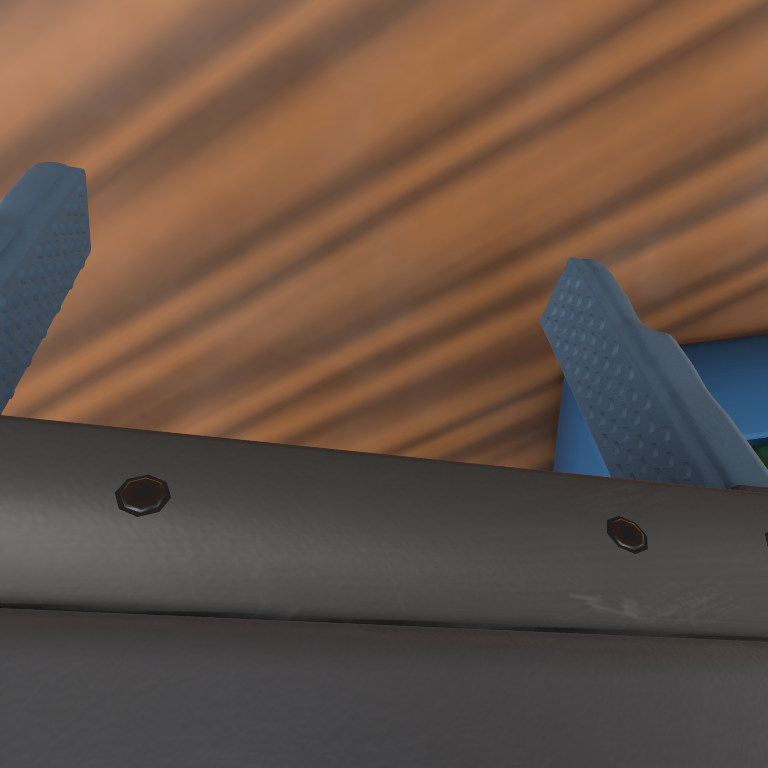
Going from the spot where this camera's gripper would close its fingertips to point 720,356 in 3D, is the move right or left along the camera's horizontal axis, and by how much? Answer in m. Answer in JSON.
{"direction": "right", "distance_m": 0.129}

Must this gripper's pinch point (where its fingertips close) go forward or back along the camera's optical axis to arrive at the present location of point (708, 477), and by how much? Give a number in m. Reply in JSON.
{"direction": "back", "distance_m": 0.048}

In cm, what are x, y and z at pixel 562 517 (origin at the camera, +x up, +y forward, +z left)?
(-1.5, 6.9, -1.9)

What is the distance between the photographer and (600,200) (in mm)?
193

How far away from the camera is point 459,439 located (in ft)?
0.846

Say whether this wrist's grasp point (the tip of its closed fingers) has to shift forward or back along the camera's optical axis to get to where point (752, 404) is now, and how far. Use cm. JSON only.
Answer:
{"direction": "forward", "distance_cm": 5.4}

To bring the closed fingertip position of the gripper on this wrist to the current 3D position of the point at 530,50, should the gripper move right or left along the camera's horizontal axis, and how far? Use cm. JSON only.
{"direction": "right", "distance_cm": 4.9}

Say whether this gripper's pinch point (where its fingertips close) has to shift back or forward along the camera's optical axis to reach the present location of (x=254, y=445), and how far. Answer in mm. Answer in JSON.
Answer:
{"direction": "back", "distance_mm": 83}

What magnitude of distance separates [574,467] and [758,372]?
0.228ft

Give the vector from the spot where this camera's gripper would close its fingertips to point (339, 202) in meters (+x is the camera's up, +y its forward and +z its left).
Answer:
(0.023, 0.038, 0.003)

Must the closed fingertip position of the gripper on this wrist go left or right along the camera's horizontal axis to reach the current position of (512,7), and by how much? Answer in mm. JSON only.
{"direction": "right", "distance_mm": 43}

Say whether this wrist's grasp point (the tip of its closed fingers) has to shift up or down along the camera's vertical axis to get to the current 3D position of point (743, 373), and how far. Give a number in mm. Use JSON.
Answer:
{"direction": "down", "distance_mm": 27}

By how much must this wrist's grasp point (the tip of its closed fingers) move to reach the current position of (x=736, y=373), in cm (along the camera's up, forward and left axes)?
(-2.7, 6.6, -13.1)

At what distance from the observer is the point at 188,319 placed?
8.27 inches

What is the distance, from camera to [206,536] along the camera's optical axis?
0.057 meters

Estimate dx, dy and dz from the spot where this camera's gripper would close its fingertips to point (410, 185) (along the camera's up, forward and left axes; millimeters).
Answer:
(28, 36, -18)

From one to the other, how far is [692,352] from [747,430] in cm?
3.9

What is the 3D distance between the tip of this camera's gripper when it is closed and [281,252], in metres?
0.053

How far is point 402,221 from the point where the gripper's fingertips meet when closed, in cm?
5.0
